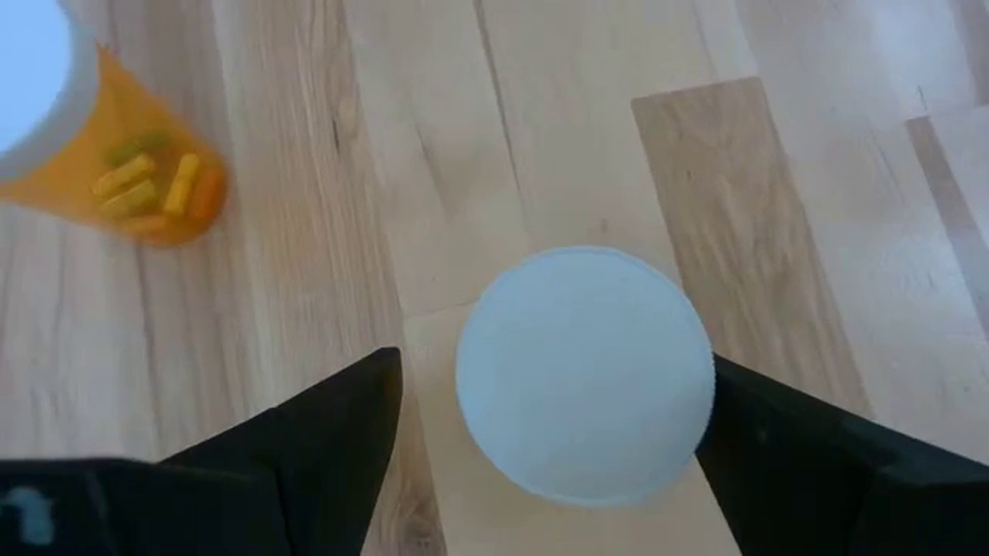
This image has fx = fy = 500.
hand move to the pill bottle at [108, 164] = Left 9.7 cm, then up 4.3 cm, then forward 1.6 cm
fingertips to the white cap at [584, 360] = 2.5 cm
